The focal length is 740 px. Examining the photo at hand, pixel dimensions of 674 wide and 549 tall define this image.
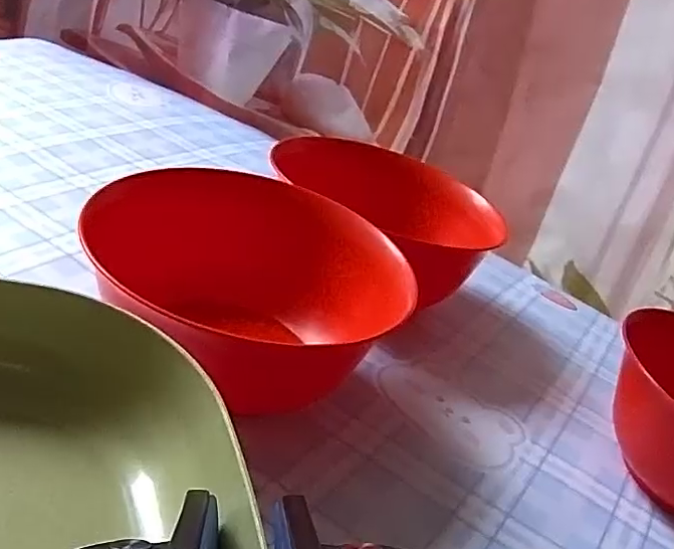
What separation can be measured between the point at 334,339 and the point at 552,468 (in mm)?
103

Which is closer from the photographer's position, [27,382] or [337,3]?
[27,382]

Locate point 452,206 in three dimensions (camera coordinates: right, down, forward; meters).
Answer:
(0.061, -0.036, 0.399)

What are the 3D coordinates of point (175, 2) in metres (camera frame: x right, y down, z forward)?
(-0.157, -0.278, 0.726)

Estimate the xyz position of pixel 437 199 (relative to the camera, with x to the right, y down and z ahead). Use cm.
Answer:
(5.4, -4.0, 40.4)

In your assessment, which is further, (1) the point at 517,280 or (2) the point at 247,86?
(2) the point at 247,86

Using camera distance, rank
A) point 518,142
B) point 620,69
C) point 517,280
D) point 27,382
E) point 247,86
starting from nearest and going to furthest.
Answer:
point 27,382 < point 517,280 < point 620,69 < point 518,142 < point 247,86

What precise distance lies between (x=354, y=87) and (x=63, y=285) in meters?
0.397

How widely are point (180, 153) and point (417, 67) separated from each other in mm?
232

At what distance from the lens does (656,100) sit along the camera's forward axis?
0.502m

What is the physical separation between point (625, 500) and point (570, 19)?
1.205 ft

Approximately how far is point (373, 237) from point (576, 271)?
325 mm

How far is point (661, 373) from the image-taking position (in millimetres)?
334

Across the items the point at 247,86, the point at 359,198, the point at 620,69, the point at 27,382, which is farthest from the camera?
the point at 247,86

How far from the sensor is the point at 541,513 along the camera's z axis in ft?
0.872

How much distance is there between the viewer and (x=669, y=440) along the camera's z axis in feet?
0.876

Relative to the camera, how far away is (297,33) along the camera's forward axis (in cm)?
65.1

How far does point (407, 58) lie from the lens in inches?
23.85

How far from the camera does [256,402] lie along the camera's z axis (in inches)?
9.84

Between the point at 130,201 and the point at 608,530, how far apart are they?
228 millimetres

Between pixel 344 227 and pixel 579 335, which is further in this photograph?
pixel 579 335

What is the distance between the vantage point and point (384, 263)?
0.290 m

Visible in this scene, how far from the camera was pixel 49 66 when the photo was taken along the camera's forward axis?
57.1cm
